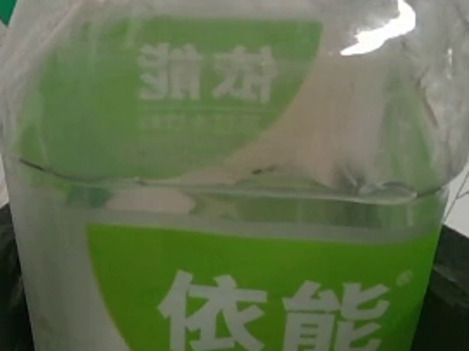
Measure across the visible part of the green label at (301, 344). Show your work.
Physical span ≈ 3.4 cm
Opposite edges: (125, 339), (407, 348)
Apparent span = √((407 - 125)² + (348 - 339)²) = 282 px
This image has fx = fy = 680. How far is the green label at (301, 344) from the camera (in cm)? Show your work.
Depth = focal length · physical span / apparent span = 680 · 3.4 / 282 = 8.2 cm
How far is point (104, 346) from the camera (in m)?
0.081
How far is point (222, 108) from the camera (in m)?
0.069
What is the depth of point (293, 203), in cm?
7.0
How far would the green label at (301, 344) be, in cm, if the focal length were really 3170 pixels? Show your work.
Depth = focal length · physical span / apparent span = 3170 · 3.4 / 282 = 38.2 cm
